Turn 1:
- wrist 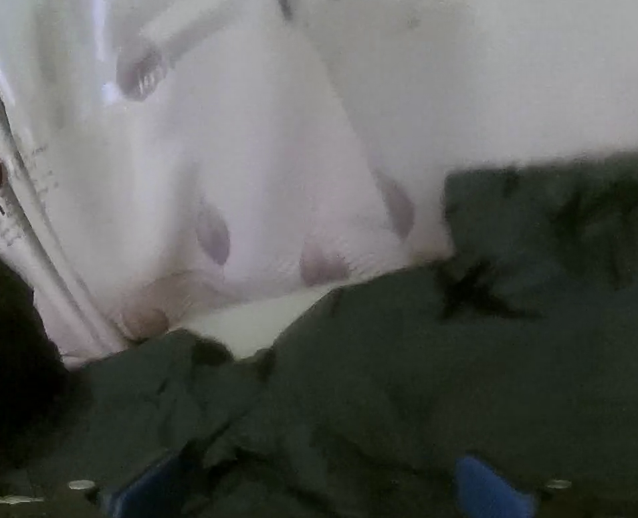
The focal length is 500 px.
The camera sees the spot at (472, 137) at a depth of 0.401 m.
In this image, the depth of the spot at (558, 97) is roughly 0.361 m.
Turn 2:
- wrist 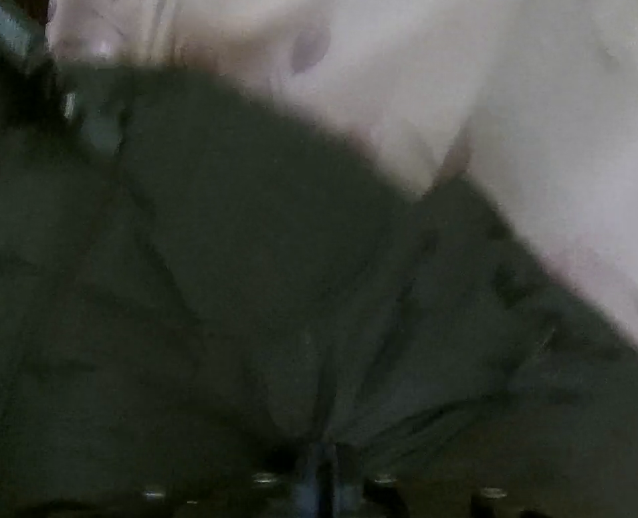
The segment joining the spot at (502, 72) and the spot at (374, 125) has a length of 0.173 m.
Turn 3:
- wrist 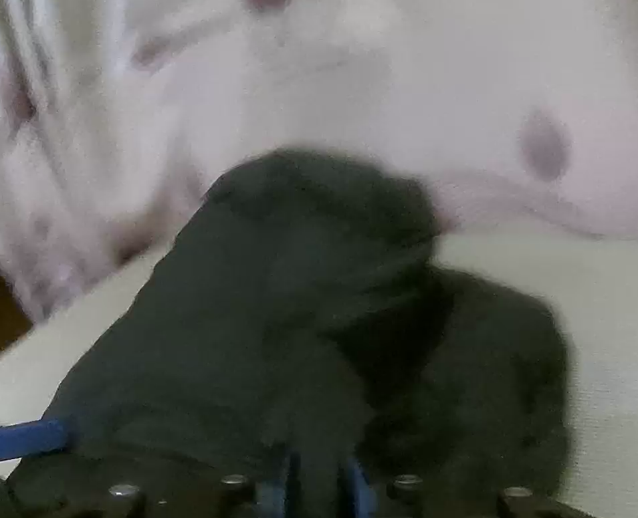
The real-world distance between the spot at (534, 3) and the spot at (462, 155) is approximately 0.186 m.
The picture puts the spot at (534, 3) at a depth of 0.381 m.
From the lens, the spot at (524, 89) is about 0.434 m away.
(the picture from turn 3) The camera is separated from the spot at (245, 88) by 0.631 m.
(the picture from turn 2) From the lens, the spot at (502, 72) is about 0.376 m away.
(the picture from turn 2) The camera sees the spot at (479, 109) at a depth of 0.403 m.
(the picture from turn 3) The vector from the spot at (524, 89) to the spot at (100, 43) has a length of 0.599 m.
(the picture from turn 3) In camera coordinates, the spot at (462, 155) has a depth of 0.510 m.
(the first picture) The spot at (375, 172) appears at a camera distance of 0.445 m.
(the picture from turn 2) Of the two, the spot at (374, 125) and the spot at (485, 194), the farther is the spot at (374, 125).
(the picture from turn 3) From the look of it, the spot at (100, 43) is 0.666 m from the camera.
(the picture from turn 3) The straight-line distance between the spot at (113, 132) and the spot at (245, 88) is 0.258 m.
